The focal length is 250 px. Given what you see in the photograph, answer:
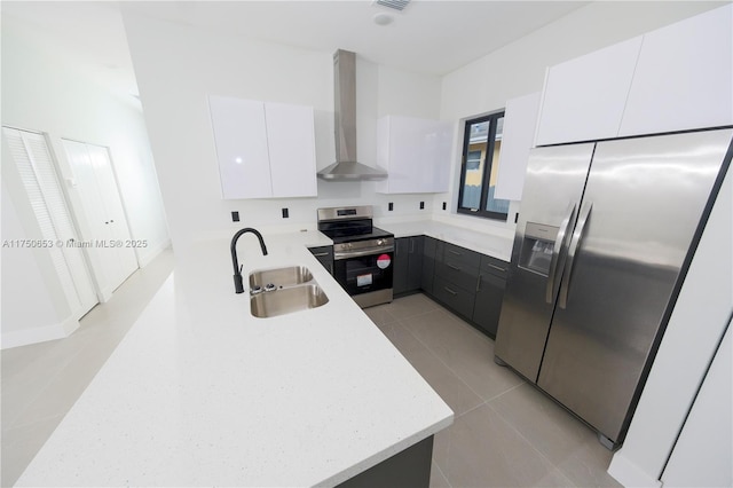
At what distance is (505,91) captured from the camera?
252cm

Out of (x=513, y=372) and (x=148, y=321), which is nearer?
(x=148, y=321)

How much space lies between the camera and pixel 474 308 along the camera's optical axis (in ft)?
8.28

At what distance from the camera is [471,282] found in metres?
2.52

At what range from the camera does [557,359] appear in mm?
1655

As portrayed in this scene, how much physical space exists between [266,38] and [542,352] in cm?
349

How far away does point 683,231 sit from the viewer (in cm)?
111

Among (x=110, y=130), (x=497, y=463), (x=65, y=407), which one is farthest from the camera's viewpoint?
(x=110, y=130)

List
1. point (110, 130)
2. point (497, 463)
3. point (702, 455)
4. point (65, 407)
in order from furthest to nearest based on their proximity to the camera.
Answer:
point (110, 130) > point (65, 407) > point (497, 463) > point (702, 455)

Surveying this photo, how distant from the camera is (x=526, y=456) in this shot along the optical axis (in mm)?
1450

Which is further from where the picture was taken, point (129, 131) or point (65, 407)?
point (129, 131)

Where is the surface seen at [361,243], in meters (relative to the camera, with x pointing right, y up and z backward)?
(-0.06, 0.01, -2.70)

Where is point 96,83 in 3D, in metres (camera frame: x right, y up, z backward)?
(-3.62, 2.16, -3.38)

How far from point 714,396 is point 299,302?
6.26 ft

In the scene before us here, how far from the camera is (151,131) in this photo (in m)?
2.23

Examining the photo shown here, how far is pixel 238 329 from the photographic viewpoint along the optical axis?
1032 mm

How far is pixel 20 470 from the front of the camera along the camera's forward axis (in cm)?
137

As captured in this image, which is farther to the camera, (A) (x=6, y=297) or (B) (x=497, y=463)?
(A) (x=6, y=297)

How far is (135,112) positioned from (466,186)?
6.04 metres

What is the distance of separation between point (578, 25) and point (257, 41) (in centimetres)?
271

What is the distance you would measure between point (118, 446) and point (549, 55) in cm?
335

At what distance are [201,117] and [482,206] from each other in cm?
309

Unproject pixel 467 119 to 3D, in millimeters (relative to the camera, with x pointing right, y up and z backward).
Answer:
(1238, 1518, -3076)
